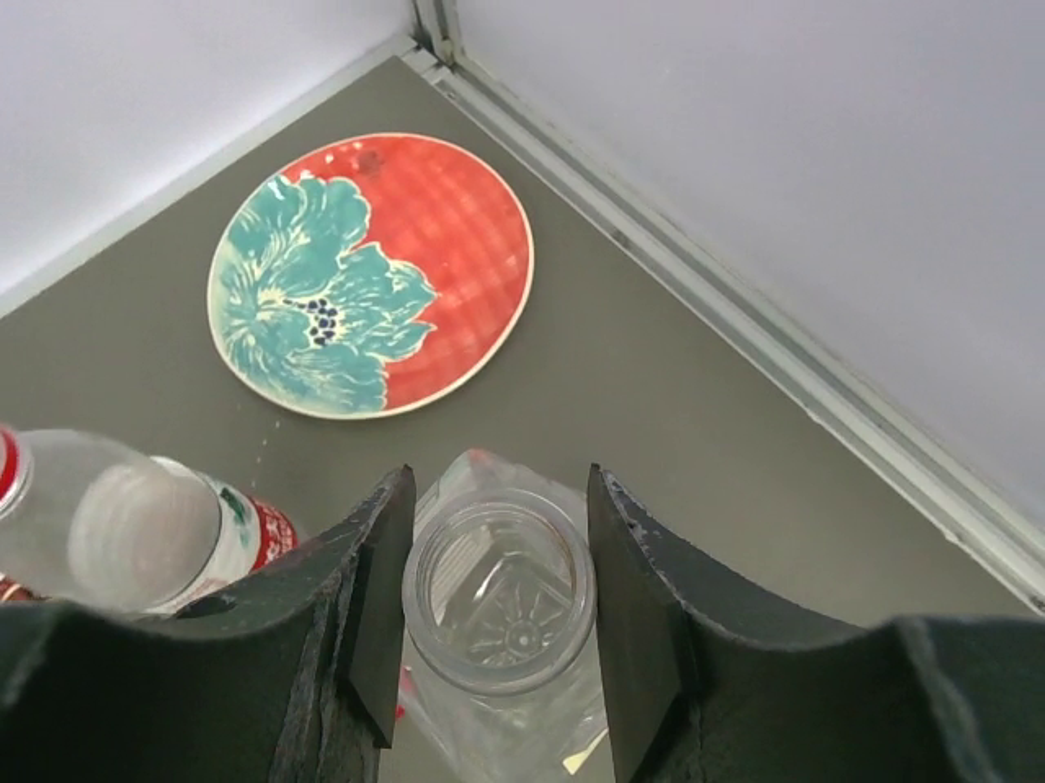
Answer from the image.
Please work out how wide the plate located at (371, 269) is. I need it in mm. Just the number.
216
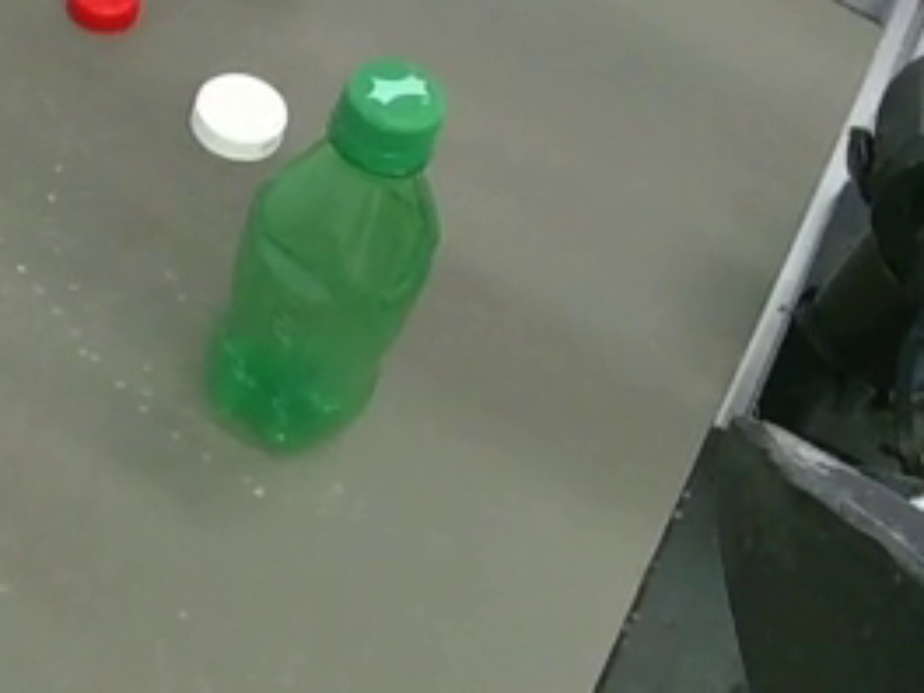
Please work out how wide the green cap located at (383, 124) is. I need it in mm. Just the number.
29
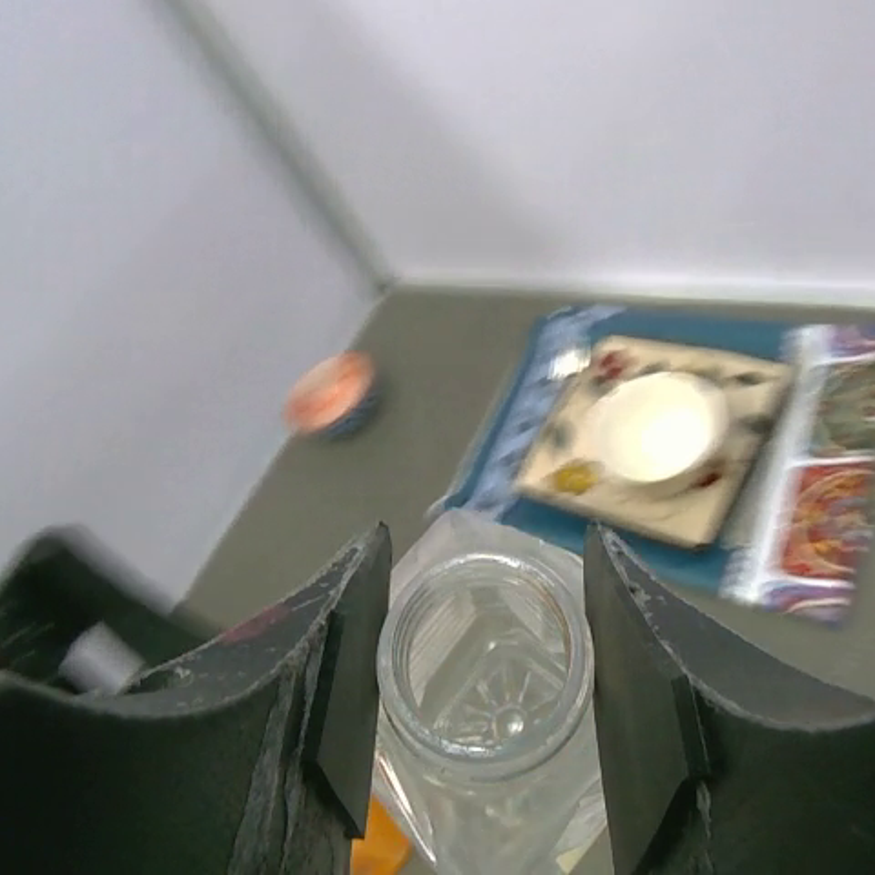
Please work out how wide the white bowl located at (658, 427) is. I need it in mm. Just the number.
116
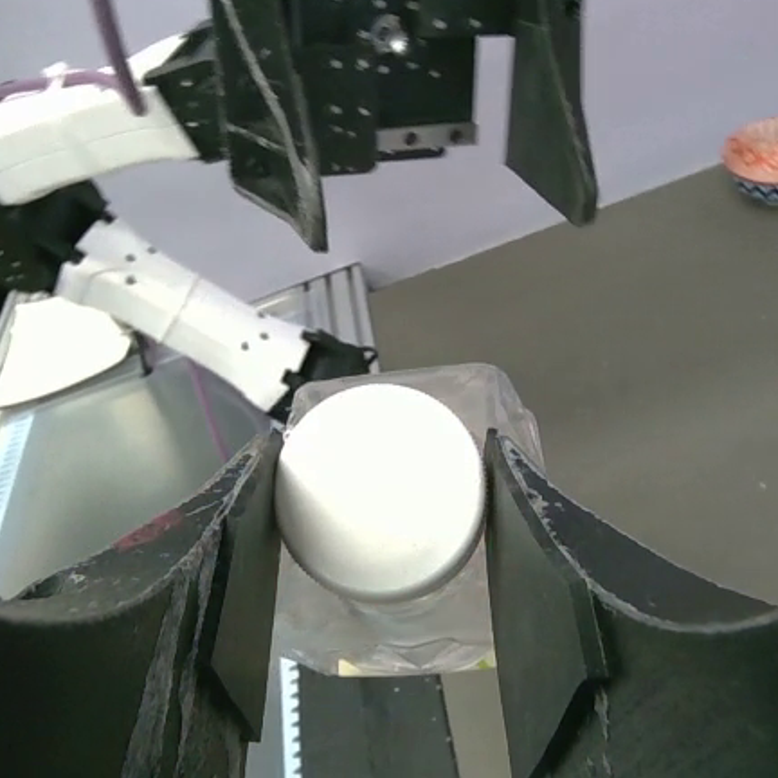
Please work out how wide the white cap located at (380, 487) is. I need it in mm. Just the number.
37
